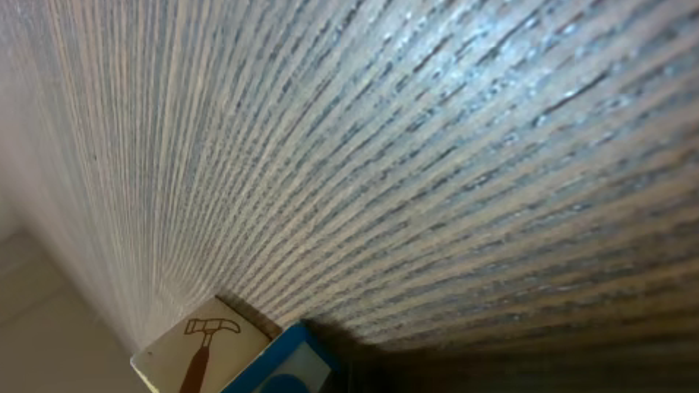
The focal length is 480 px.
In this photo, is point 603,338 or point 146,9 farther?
point 146,9

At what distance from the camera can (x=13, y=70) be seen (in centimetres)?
16.8

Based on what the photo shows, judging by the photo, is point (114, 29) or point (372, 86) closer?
point (372, 86)

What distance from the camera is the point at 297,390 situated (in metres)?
0.097

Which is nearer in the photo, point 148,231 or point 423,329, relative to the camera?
point 423,329

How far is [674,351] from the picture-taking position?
0.043 m

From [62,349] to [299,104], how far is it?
31.82 inches

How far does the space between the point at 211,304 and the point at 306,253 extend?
0.236 ft

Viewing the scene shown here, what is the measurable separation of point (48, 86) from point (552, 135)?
154 millimetres

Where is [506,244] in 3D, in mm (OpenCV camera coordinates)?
(17, 5, 51)

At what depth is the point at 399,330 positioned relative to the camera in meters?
0.078

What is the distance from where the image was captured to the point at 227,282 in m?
0.133

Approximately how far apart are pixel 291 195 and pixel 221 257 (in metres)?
0.054

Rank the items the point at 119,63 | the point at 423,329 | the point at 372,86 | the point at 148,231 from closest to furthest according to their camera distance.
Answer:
the point at 372,86
the point at 423,329
the point at 119,63
the point at 148,231

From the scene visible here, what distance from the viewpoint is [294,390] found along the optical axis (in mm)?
97

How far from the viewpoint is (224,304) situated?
0.144 m

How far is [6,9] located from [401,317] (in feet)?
0.447

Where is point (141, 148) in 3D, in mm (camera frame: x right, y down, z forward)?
(-51, -12, 119)

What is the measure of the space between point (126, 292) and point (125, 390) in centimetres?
50.7

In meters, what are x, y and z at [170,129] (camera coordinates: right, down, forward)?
(-0.037, -0.014, 0.098)

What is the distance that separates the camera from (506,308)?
0.186 ft

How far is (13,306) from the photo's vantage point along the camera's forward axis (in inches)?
27.87

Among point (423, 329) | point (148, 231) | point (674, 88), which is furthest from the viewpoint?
point (148, 231)
